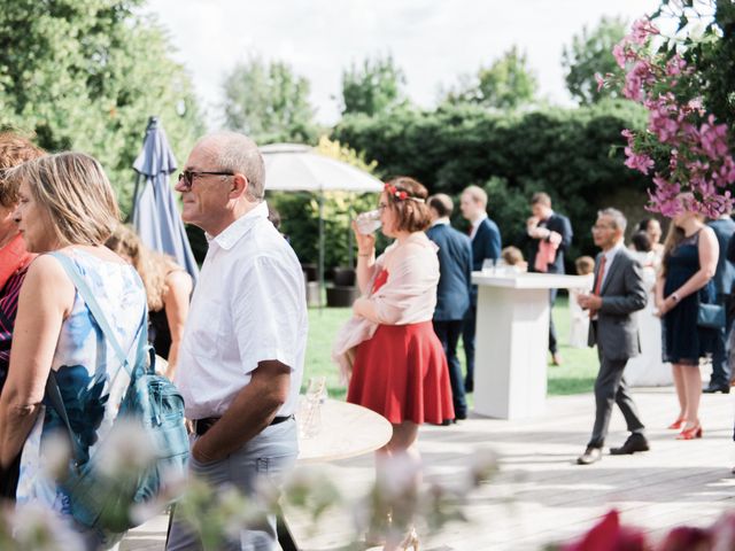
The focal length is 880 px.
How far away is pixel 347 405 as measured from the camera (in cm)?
410

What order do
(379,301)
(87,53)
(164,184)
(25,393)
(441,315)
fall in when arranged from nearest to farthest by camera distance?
(25,393), (379,301), (164,184), (441,315), (87,53)

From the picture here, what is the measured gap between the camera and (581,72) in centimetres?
6550

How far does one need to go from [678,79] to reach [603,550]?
168 cm

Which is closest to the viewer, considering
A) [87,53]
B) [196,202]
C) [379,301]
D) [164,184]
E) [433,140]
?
[196,202]

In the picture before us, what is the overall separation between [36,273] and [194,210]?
0.54m

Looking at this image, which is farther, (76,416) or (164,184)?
(164,184)

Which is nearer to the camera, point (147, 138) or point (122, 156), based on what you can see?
point (147, 138)

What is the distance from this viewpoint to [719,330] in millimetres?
7922

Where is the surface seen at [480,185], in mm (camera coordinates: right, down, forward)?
(2964, -2362, 22969)

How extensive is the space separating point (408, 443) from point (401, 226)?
117 cm

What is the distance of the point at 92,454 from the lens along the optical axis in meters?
2.16

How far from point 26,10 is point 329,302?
330 inches

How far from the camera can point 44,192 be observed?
2273 millimetres

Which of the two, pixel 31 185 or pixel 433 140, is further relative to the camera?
pixel 433 140

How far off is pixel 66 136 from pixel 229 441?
972 centimetres

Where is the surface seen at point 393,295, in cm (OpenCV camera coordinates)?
(13, 10, 454)

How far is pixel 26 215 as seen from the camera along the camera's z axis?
2299mm

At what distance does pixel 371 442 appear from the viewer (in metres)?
3.40

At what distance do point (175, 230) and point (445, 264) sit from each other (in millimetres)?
2522

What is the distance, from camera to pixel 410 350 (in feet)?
15.4

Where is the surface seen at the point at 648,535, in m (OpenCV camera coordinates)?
(0.31, 0.28, 0.96)

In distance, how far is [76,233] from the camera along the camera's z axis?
2.29 metres
